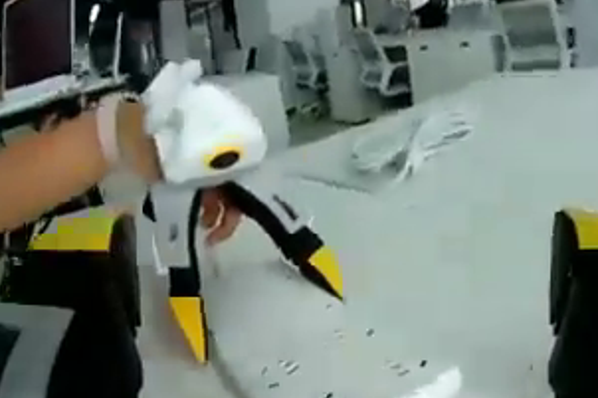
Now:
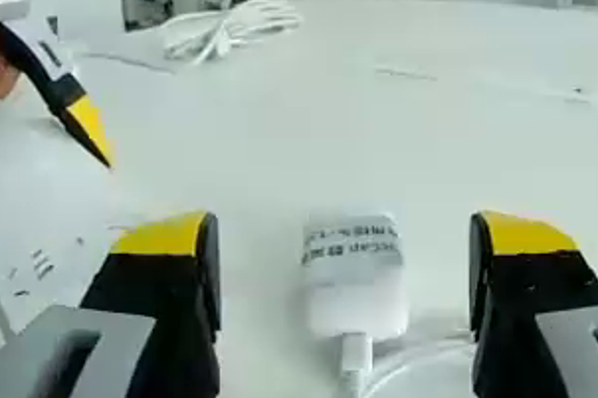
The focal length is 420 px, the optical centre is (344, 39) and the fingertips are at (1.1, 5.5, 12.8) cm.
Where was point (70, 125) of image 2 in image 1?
[307, 273]
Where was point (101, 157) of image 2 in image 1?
[335, 293]
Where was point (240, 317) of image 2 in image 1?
out of view
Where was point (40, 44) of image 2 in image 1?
[274, 198]
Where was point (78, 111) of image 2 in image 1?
[317, 261]
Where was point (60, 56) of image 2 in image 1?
[295, 209]
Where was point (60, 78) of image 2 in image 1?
[297, 231]
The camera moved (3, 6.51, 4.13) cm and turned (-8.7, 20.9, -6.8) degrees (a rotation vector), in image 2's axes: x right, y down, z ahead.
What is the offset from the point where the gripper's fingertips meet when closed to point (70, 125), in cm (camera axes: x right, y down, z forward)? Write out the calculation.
In image 1: (307, 273)
Lens distortion: too large to triangulate
Estimated depth ≈ 23.1 cm
Right of the camera ≈ -18.2 cm
Down from the camera ≈ 5.7 cm
From the fingertips = (right, down, depth) - fingertips = (-18.2, 5.7, 23.1) - (1.1, 5.5, 12.8) = (-19.3, 0.2, 10.3) cm
Would the fingertips close on that exact spot? no
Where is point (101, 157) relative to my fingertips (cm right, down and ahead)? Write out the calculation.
In image 1: (335, 293)
Lens distortion: too large to triangulate
Estimated depth ≈ 23.7 cm
Right of the camera ≈ -16.1 cm
Down from the camera ≈ 7.8 cm
From the fingertips = (right, down, depth) - fingertips = (-16.1, 7.8, 23.7) - (1.1, 5.5, 12.8) = (-17.2, 2.3, 10.9) cm
Would the fingertips close on that exact spot? no
